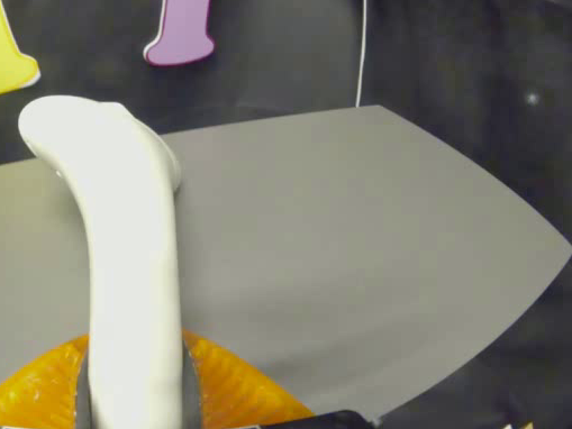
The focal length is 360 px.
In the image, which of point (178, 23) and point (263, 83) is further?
point (263, 83)

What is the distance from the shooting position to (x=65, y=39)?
1.644ft

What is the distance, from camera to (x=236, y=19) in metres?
0.669

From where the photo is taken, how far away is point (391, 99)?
2.744 ft

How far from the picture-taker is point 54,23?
46.6cm

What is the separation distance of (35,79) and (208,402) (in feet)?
2.321

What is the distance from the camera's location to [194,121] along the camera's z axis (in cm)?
79.2

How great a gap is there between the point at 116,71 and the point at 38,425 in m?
0.719

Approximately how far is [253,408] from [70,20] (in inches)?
27.96

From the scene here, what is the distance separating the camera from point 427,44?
682 millimetres

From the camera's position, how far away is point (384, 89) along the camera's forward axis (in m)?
0.835

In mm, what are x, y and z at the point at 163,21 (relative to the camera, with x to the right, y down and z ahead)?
(-207, -439, 592)

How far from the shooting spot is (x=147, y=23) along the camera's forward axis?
574mm

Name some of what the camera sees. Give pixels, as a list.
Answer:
- thin white cord [363, 36]
- garment steamer [123, 255]

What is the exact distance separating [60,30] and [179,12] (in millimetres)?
243

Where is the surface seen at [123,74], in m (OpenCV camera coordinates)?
(-0.305, -0.324, 0.618)

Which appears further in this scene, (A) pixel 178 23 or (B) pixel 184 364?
(A) pixel 178 23

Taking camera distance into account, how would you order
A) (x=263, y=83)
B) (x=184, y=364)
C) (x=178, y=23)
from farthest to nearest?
(x=263, y=83)
(x=178, y=23)
(x=184, y=364)
